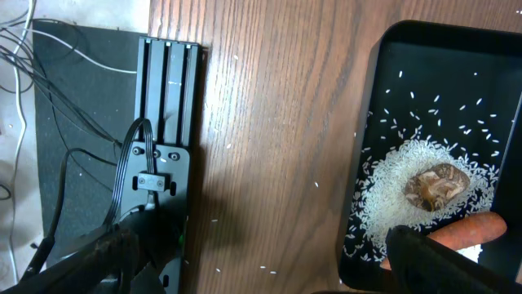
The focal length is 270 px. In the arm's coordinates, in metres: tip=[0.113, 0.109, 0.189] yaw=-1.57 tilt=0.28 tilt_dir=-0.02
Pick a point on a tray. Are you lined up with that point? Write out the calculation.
Tray: pixel (455, 64)
Going straight down, the gripper lands at: (261, 146)
Error right in the image: about 0.200 m
Error up in the image: about 0.089 m
Image right, in the arm's axes = (cos(yaw), sin(yaw)) = (cos(-1.57), sin(-1.57)) = (0.001, -1.000)
Image up, in the arm's axes = (-sin(yaw), cos(yaw)) = (1.000, 0.001)
Move = error right * image right + error up * image up = 0.200 * (0.001, -1.000) + 0.089 * (1.000, 0.001) = (0.089, -0.200) m
Goal = tip + move = (0.113, 0.109) + (0.089, -0.200) = (0.202, -0.091) m
Length of the move = sqrt(0.089^2 + (-0.200)^2) = 0.219 m
Lined up (within 0.02 m)? 0.219 >= 0.02, so no
